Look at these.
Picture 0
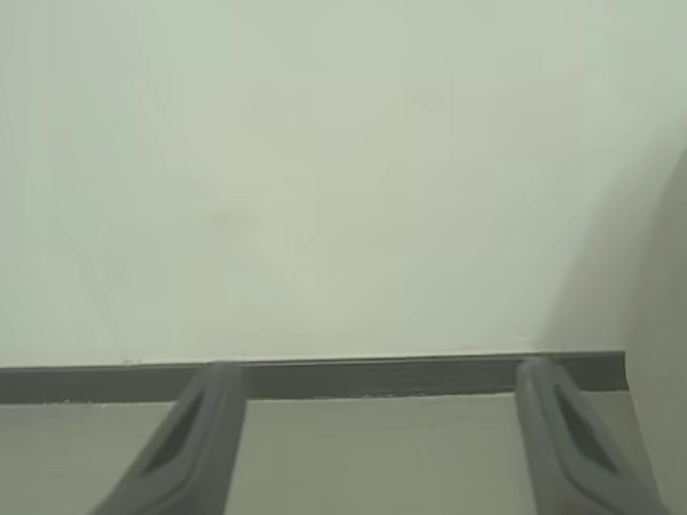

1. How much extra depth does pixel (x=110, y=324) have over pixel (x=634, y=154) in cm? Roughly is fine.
19
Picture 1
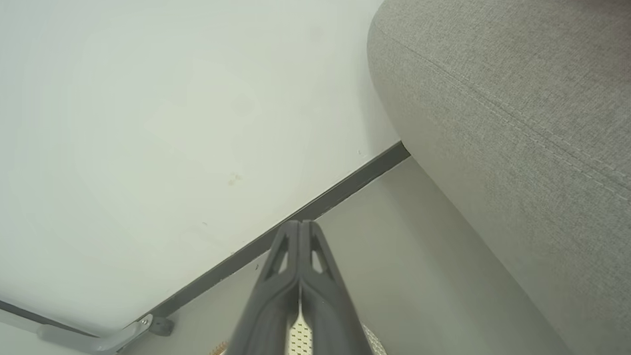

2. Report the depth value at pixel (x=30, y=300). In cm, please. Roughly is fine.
77
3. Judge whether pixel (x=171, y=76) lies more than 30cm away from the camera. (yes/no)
Yes.
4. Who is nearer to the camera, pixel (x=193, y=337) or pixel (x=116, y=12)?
pixel (x=116, y=12)
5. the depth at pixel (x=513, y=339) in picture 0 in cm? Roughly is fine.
62
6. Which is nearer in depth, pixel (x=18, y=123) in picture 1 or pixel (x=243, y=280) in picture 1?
pixel (x=18, y=123) in picture 1
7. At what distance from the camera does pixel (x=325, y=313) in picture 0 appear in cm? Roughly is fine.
64
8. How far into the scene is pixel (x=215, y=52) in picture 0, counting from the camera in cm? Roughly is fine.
53
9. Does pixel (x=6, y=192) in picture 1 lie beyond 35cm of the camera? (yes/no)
Yes.
